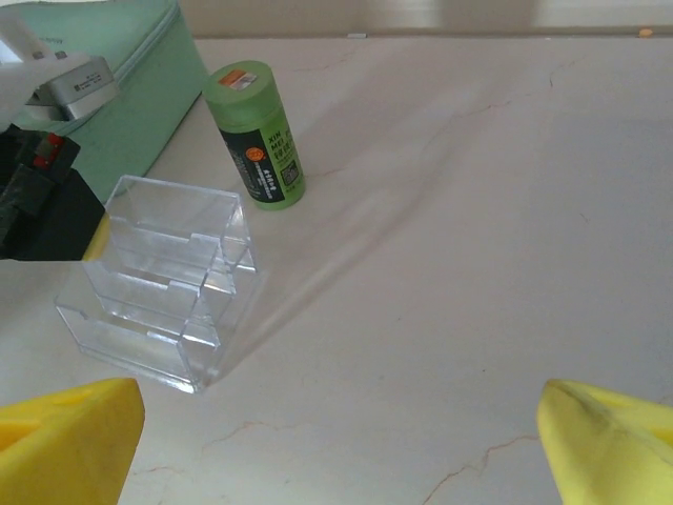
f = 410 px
Q: wondering how long the small green bottle at (242, 95) is
(Unit: centimetres) Just the number.
A: 11.5
Q: How wide is the small green bottle at (242, 95), for grasping purposes? (Unit: centimetres) Just the number.
A: 4.6
Q: What depth would a depth sensor at the camera report for the small green bottle at (242, 95)? (Unit: centimetres) Just the number.
A: 26.9
Q: Estimate the camera's range to the mint-green zip case at (141, 36). (Unit: centimetres) Just the number.
A: 38.2
